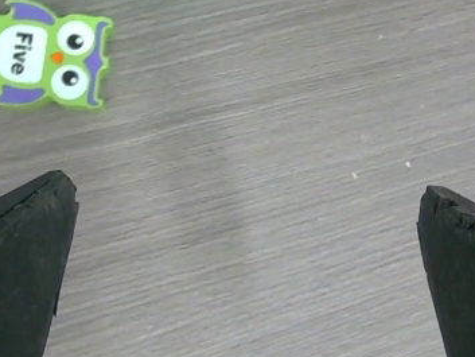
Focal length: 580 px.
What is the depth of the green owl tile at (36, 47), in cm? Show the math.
Real size ≈ 5.2 cm
Opposite edges: (29, 107), (42, 5)
Size in pixels = √((42 - 29)² + (107 - 5)²) = 103 px
Depth = focal length · real size / size in pixels = 580 · 5.2 / 103 = 29.3 cm
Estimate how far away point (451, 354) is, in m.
0.125
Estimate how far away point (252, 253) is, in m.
0.320
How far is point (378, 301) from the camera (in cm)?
33.2
